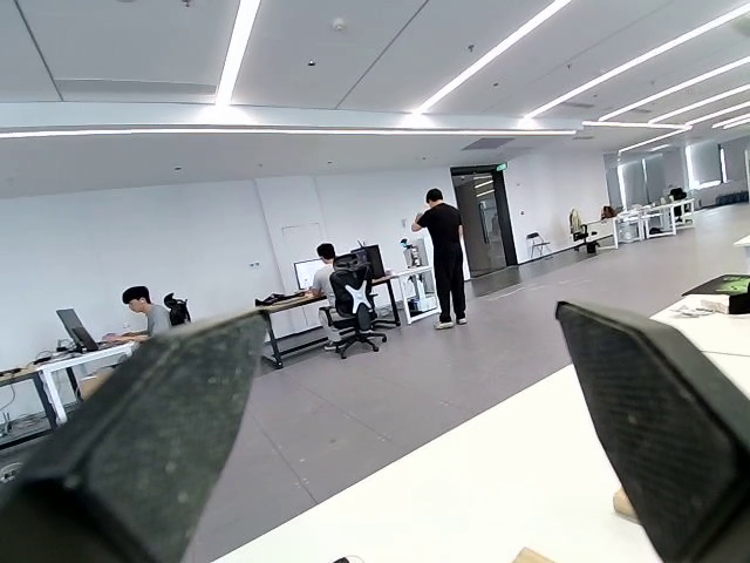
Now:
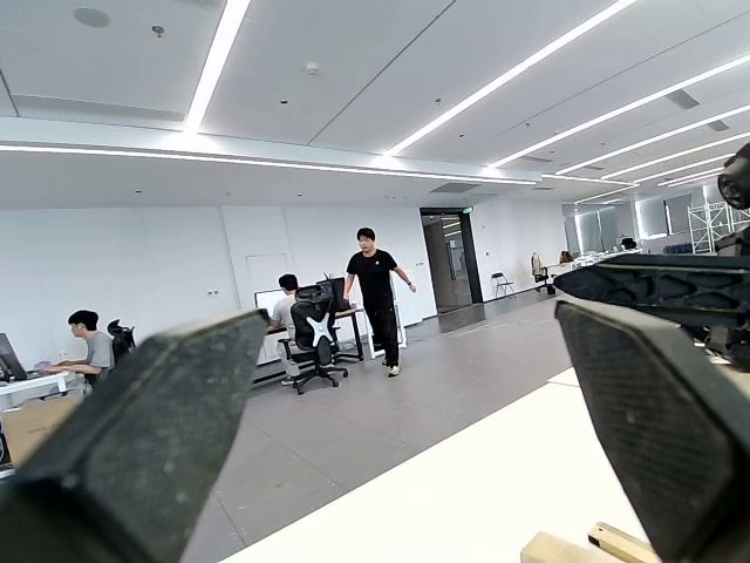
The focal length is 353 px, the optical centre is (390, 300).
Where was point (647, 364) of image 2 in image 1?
on the gripper
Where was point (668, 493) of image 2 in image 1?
on the gripper
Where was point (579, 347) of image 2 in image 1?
on the gripper
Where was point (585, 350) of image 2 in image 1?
on the gripper
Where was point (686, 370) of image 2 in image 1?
on the gripper
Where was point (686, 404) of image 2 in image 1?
on the gripper
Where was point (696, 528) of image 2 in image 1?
on the gripper
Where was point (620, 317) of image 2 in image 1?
on the gripper
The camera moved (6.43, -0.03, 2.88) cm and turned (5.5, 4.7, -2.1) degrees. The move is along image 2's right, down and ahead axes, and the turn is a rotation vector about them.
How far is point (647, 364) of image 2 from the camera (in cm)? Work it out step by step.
In image 1: it moves with the camera, so can't triangulate
Depth by eye ≈ 6.0 cm
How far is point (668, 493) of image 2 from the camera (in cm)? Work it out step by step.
In image 1: it moves with the camera, so can't triangulate
Depth by eye ≈ 5.6 cm
